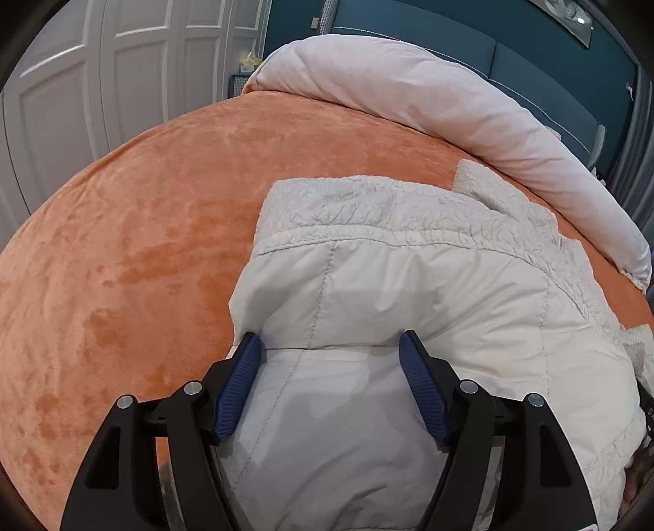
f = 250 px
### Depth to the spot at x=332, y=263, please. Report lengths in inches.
Roughly 4.3 in.

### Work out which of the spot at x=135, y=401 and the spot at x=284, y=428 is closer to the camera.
The spot at x=135, y=401.

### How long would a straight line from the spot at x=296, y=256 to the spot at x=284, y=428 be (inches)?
Roughly 2.7 in.

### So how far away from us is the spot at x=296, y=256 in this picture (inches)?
Roughly 4.2 in.

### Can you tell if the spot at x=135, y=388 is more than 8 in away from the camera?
No.

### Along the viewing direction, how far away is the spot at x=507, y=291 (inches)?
Roughly 4.4 in.

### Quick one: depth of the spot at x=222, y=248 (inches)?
Roughly 5.8 in.

